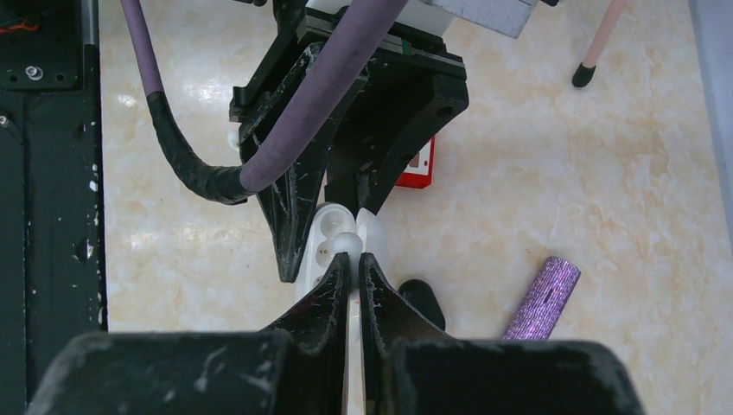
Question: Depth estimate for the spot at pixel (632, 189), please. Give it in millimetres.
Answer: The spot at pixel (632, 189) sits 441 millimeters from the camera.

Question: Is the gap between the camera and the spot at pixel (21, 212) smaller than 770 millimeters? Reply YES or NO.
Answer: YES

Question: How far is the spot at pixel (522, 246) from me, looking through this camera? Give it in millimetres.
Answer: In this image, the depth of the spot at pixel (522, 246) is roughly 416 millimeters.

